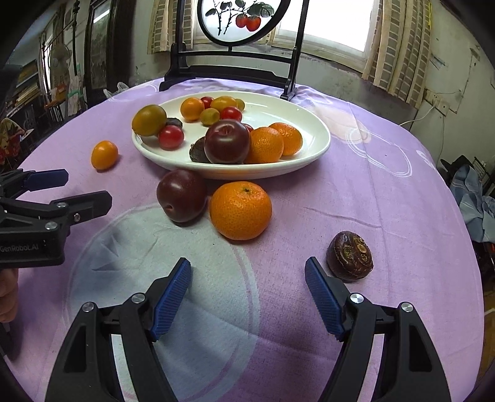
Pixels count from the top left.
In a y-up frame laid over the photo, is the y component of the offset vector from the red tomato seen at (x=231, y=112) toward the orange seen at (x=239, y=205) negative or positive?
[A] negative
[B] positive
=> [A] negative
Considering only the orange seen at (x=239, y=205) and the red tomato seen at (x=231, y=112), is the orange seen at (x=239, y=205) in the background or the foreground?
[A] the foreground
[B] the background
=> [A] the foreground
